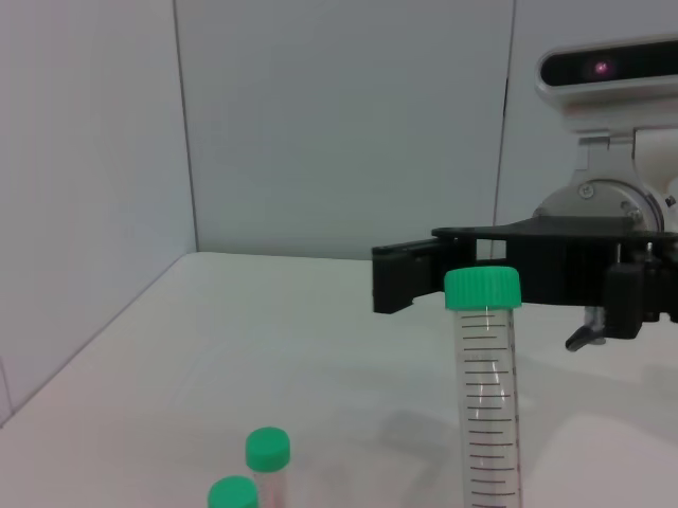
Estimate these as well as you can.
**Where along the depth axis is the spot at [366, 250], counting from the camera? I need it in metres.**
Roughly 0.794 metres from the viewpoint.

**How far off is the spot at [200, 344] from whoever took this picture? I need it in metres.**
About 0.603 metres from the camera.

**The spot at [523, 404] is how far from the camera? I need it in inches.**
Somewhere near 20.8 inches.

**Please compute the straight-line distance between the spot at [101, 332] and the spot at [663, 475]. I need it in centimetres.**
Looks like 48.4 centimetres.

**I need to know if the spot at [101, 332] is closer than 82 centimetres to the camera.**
Yes

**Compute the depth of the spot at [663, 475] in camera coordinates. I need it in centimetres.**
About 45.3 centimetres.

